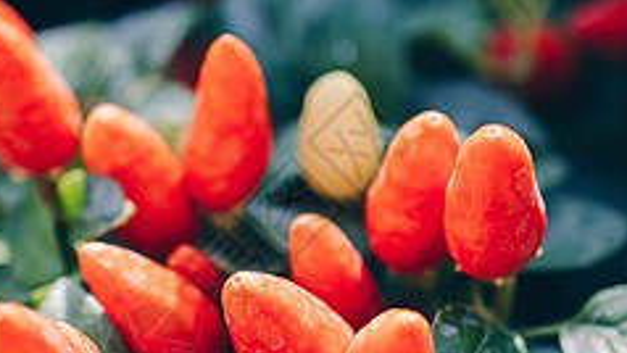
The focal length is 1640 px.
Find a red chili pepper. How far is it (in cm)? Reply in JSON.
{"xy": [227, 127], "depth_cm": 24.8}
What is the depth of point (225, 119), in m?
0.247
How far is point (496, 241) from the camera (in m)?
0.231
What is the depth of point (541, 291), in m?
0.291
